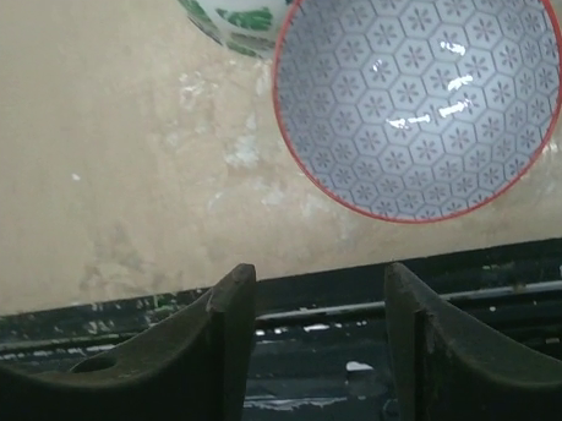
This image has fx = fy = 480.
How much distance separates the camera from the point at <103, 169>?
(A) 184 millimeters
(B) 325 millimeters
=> (B) 325 millimeters
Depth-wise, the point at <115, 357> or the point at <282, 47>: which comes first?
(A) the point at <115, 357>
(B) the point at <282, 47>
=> (A) the point at <115, 357>
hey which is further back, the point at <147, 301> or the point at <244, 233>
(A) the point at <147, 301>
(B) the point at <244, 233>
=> (A) the point at <147, 301>
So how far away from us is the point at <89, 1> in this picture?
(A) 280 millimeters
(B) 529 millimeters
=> (A) 280 millimeters
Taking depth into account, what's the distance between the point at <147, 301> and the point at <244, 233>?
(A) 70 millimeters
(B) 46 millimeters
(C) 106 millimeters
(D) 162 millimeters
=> (C) 106 millimeters
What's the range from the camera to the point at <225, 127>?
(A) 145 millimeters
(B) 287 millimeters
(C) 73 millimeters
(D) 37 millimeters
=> (B) 287 millimeters
